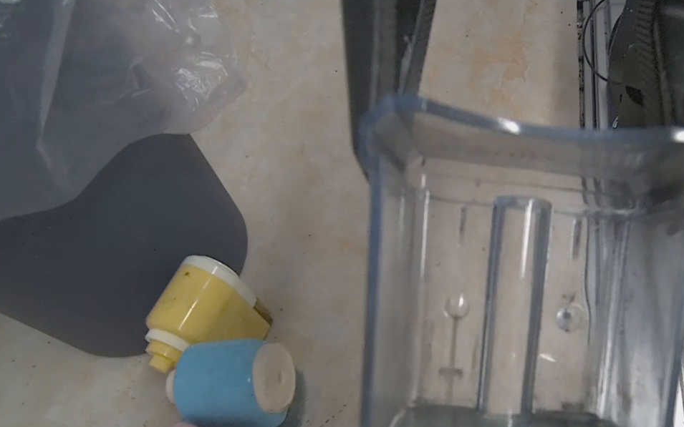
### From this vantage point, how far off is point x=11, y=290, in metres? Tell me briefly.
Point x=11, y=290 sits 0.383 m from the camera.

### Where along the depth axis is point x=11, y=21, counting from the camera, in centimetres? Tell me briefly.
Relative to the camera, point x=11, y=21 sits at a depth of 28.9 cm.

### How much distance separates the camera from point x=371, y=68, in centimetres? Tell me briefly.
Point x=371, y=68 is at a depth of 9.5 cm.

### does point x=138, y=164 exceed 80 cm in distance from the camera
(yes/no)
No.

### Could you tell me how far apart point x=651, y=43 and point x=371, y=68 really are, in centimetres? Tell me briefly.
The distance from point x=651, y=43 to point x=371, y=68 is 7.3 cm.

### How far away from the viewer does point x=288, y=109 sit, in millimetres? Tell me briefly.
From the viewpoint of this photo, point x=288, y=109 is 639 mm away.

